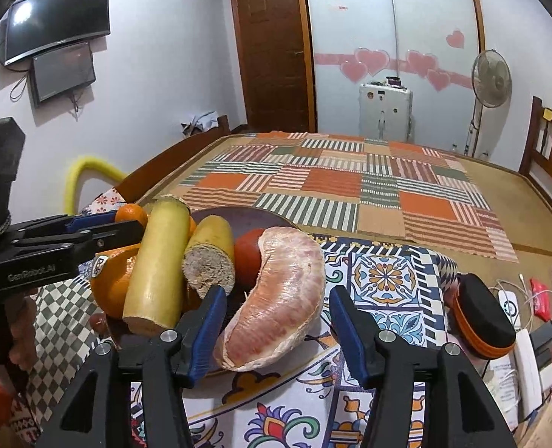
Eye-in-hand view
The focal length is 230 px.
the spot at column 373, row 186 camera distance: 693 mm
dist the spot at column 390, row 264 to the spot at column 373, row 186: 552 mm
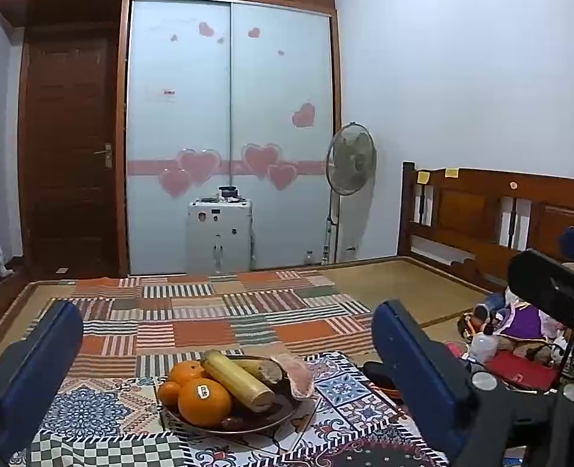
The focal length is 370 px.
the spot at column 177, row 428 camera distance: 408 mm
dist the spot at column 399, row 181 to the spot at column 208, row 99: 1317 mm
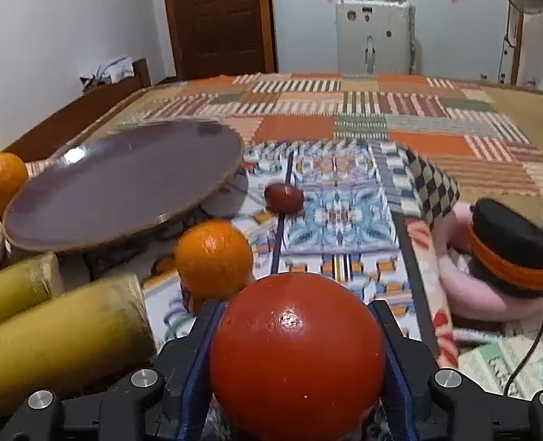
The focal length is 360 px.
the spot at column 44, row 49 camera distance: 1423 mm
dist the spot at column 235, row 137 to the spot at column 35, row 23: 1810 mm
